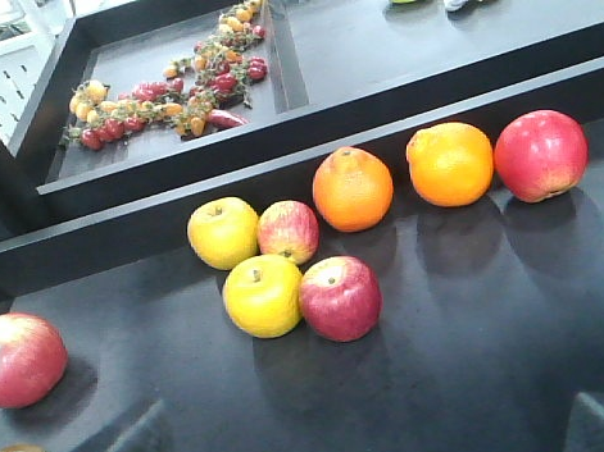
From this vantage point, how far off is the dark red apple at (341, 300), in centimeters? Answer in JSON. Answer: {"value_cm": 57.0}
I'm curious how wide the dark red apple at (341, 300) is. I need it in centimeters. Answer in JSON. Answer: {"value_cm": 7.6}
